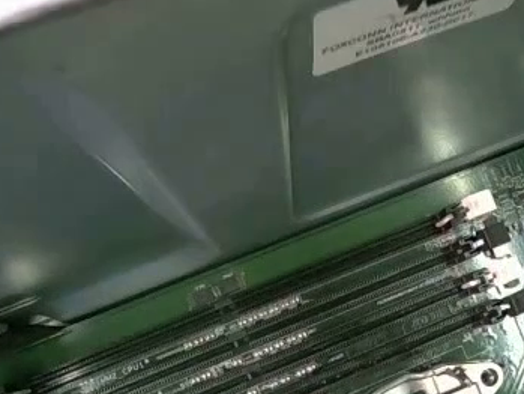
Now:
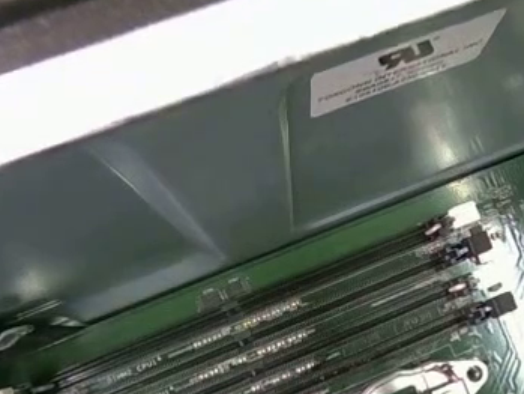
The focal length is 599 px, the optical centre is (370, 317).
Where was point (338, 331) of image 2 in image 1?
[342, 331]
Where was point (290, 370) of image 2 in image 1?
[289, 374]
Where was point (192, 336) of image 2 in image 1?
[183, 336]
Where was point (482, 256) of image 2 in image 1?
[498, 250]
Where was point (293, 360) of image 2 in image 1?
[293, 362]
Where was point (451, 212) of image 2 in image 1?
[464, 202]
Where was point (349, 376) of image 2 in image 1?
[353, 380]
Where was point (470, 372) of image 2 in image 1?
[484, 375]
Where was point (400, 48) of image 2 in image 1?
out of view
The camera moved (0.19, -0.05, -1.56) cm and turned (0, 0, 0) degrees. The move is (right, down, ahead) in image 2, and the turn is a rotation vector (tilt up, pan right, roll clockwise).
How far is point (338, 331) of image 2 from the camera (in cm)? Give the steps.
In image 1: (342, 331)
Lens distortion: small
Without the rotation = (342, 331) rotated by (0, 0, 0) degrees = (342, 331)
Disparity in x = 342 - 338 = 4 px, too small to triangulate
Estimated depth: about 19.5 cm
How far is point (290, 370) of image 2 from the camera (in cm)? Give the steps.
In image 1: (289, 374)
Lens distortion: small
Without the rotation = (289, 374) rotated by (0, 0, 0) degrees = (289, 374)
Disparity in y = 374 - 370 = 4 px, too small to triangulate
Estimated depth: about 19.3 cm
